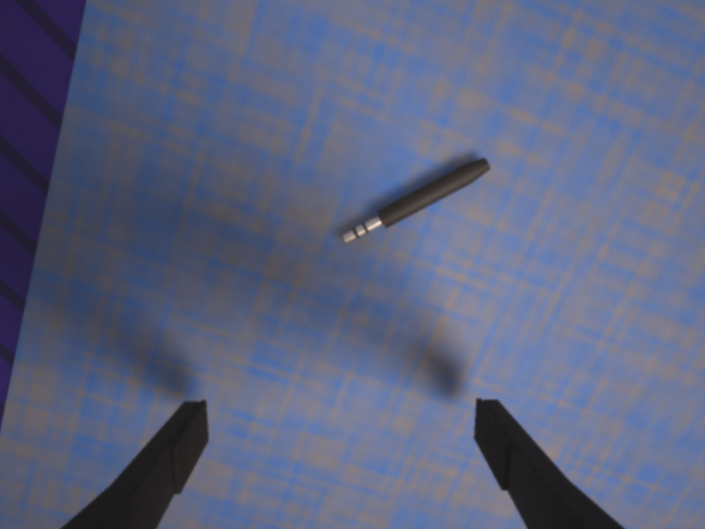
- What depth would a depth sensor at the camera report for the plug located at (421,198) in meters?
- I'd estimate 0.132 meters.
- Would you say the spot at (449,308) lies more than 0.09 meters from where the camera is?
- Yes.
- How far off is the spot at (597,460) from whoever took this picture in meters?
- About 0.163 meters.
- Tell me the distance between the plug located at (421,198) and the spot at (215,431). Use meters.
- It's about 0.113 meters.
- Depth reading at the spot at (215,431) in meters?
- It's 0.156 meters away.
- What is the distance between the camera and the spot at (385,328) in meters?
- Close to 0.149 meters.
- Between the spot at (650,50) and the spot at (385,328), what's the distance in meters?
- Somewhere around 0.120 meters.
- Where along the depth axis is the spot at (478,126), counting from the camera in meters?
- The spot at (478,126) sits about 0.134 meters away.
